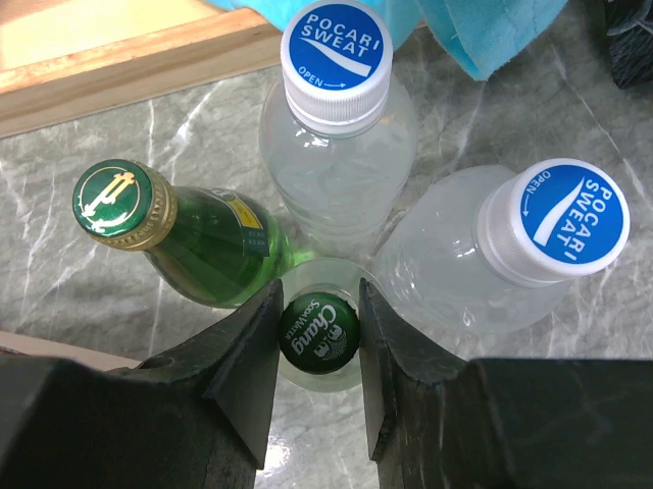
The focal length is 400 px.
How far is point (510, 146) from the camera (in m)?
0.315
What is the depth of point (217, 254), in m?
0.173
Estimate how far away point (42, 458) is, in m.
0.036
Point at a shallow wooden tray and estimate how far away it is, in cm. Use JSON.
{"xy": [78, 58], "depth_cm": 27.8}
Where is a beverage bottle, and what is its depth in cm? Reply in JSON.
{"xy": [486, 254], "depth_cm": 11.1}
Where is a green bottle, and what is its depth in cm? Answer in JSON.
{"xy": [214, 243], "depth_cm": 16.8}
